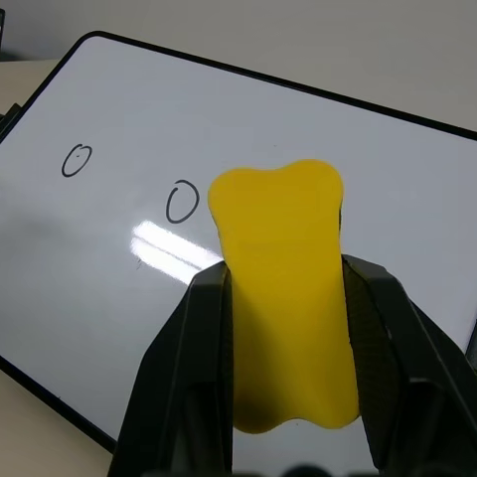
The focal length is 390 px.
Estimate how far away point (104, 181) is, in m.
0.215
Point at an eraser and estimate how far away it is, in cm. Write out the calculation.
Location: (283, 288)
Endpoints: (274, 169), (292, 419)
Size in pixels = sqrt((292 - 274)^2 + (419 - 169)^2) = 251 px
Actual size: about 6.2 cm
Depth = focal length * actual size / size in pixels = 390 * 6.2 / 251 = 9.6 cm
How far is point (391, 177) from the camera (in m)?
0.190
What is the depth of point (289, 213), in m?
0.100
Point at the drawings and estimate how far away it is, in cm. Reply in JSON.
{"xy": [183, 202], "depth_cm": 20.2}
